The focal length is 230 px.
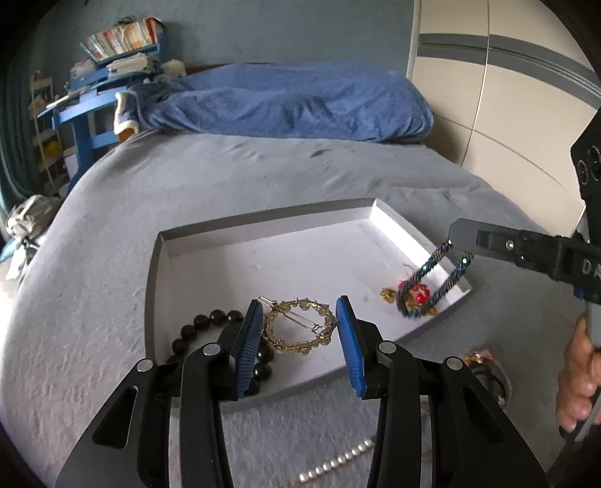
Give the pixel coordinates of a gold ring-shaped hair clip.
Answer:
(299,330)

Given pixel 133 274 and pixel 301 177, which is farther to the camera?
pixel 301 177

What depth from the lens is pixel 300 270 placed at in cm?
24.4

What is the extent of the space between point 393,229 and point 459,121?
1.509m

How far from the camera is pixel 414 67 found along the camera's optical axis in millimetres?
1334

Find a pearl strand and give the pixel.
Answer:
(334, 464)

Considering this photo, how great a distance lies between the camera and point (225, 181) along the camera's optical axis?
0.412 m

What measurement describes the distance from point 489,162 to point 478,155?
3.95 inches

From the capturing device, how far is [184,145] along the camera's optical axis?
1.968 feet

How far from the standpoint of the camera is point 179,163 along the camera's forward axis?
0.479 metres

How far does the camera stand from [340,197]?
0.396 meters

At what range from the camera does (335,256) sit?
10.41 inches

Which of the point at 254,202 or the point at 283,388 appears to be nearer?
the point at 283,388

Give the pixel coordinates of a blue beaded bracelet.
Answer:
(432, 282)

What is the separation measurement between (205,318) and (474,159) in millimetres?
1627

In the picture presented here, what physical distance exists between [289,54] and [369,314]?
5.697 feet

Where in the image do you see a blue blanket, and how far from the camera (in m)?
(286, 101), 0.769 m

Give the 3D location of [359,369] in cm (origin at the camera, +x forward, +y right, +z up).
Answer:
(7.2, 2.1, -4.3)

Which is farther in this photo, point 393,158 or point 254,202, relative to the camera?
point 393,158

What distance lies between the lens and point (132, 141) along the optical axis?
1.799 feet

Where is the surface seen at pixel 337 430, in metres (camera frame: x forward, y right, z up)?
(0.123, 0.026, -0.127)

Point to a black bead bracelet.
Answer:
(210, 327)

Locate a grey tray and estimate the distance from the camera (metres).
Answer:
(263, 220), 0.265 metres
